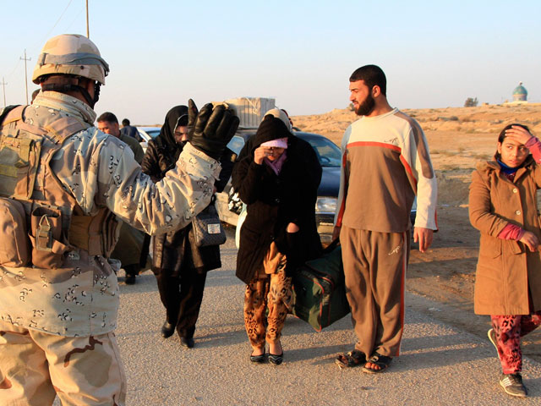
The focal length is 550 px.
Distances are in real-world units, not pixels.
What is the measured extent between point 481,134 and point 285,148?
34081 millimetres

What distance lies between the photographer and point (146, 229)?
213 cm

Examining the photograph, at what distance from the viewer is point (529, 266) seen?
376cm

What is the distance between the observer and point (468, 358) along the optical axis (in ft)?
13.9

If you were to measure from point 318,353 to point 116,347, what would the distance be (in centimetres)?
231

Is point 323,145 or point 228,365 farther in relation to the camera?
point 323,145

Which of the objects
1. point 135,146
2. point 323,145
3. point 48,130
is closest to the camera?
point 48,130

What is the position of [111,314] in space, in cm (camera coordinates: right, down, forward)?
(-69, 48, 236)

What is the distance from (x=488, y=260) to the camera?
389 centimetres

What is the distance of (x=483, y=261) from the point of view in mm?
3919

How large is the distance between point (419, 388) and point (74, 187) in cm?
275

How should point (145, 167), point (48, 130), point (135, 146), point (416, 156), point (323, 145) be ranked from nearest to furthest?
point (48, 130), point (416, 156), point (145, 167), point (135, 146), point (323, 145)

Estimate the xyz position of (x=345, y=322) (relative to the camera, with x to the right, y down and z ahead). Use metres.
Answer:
(0.69, 1.10, 5.05)

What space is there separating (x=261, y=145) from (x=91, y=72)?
173 centimetres

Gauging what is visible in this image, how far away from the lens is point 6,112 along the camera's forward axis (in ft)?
7.89

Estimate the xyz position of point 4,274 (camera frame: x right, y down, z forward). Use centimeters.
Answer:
(-112, 30, 230)

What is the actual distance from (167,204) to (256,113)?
7547 mm

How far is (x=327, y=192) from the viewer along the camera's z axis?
24.3 feet

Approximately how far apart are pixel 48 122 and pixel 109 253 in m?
0.61

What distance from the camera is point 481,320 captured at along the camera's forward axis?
5.31 meters

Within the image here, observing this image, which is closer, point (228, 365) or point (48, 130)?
point (48, 130)

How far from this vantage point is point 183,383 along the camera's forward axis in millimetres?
3863

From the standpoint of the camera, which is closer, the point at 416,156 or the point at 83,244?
the point at 83,244
